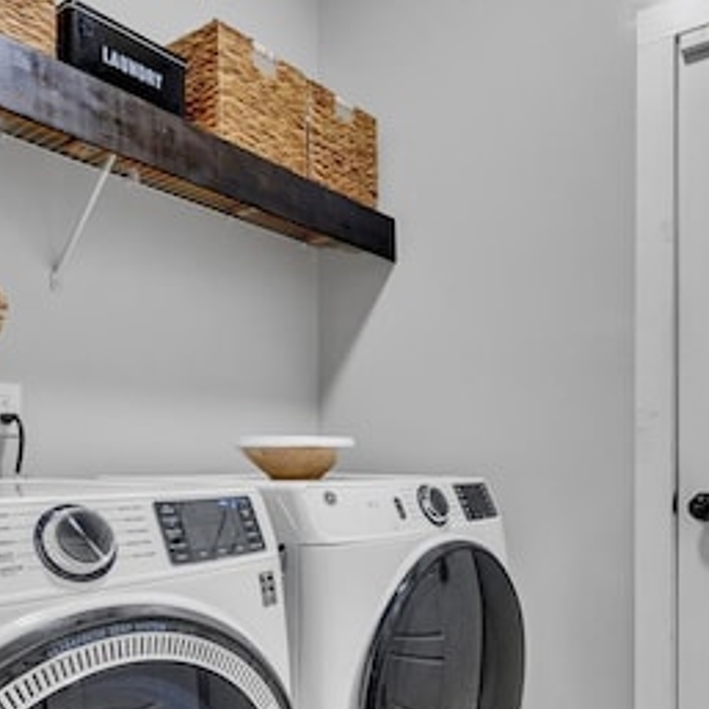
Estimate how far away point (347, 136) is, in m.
1.994
